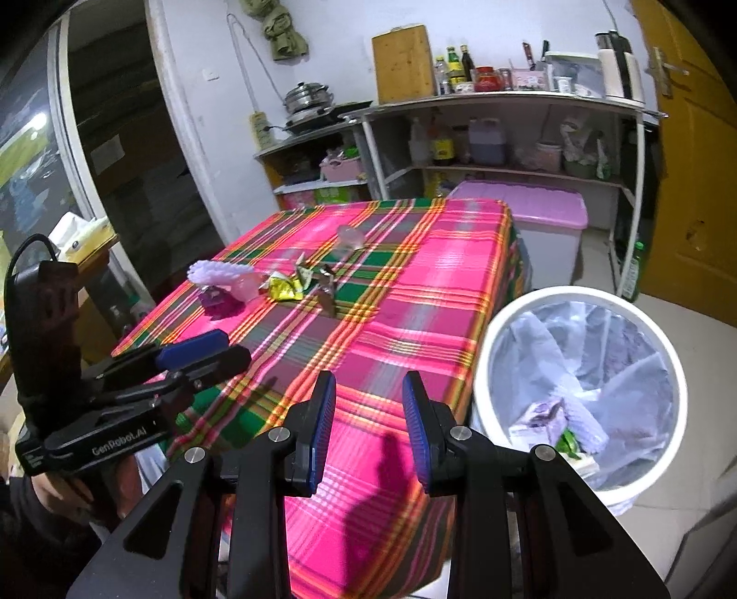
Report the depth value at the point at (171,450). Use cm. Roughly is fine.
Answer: 20 centimetres from the camera.
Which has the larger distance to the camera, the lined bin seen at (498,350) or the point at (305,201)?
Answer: The point at (305,201) is farther.
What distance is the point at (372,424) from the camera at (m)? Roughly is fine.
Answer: Somewhere near 0.20 metres.
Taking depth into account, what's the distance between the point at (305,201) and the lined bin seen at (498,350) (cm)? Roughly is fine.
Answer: My estimate is 146 centimetres.
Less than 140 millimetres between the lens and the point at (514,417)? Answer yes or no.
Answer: no
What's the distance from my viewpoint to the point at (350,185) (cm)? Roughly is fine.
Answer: Maybe 116 centimetres.
